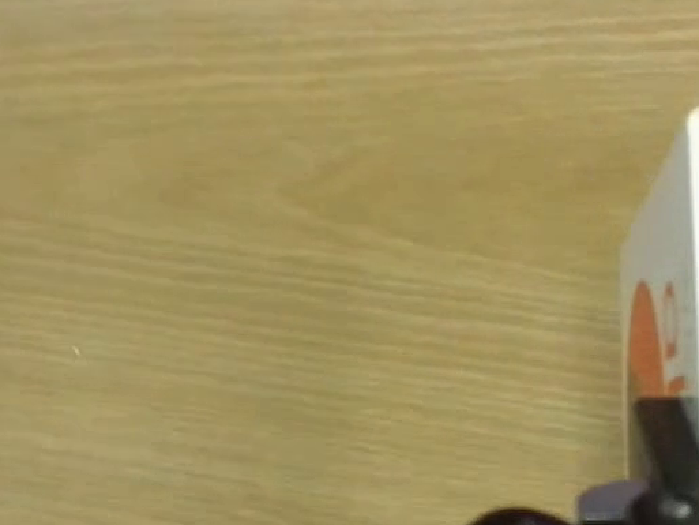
Along the camera's viewing axis, the point at x=319, y=213 is 42.7 centimeters out.
Along the camera's viewing axis, the point at x=97, y=161 is 48.0 centimeters out.
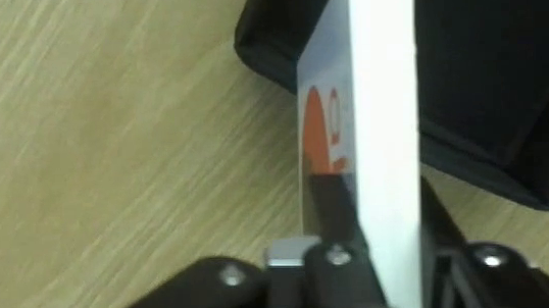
Along the camera's viewing axis, the book located at x=385, y=93 is 15.1 centimeters out.
Along the camera's viewing axis, the point at x=375, y=296 is 11.6 centimeters out.
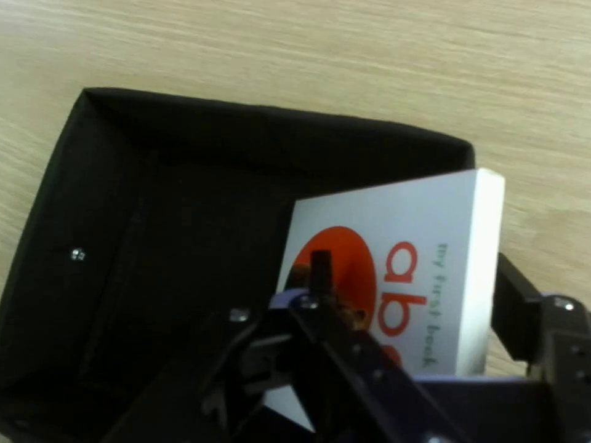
Along the camera's viewing axis, the book located at x=394, y=265 is 13.8 centimeters out.
Along the camera's viewing axis, the point at x=45, y=90 is 29.5 centimeters out.
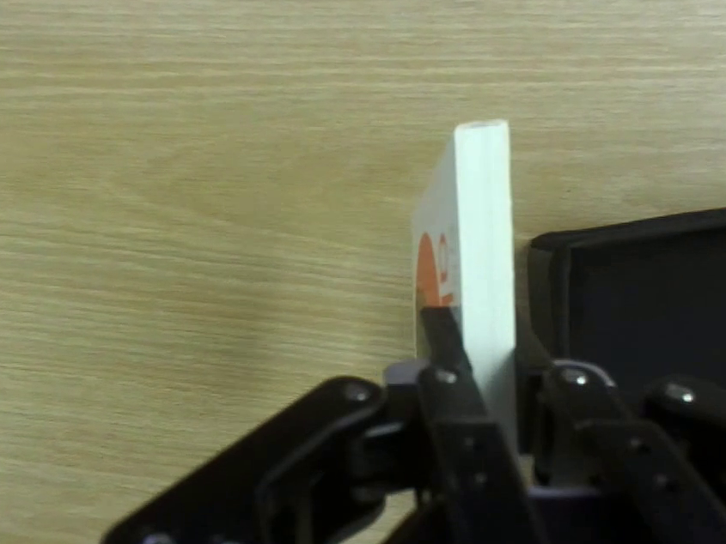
Along the camera's viewing axis, the book located at x=484, y=214 is 15.1 centimeters out.
Along the camera's viewing axis, the point at x=447, y=281 is 17.1 centimeters out.
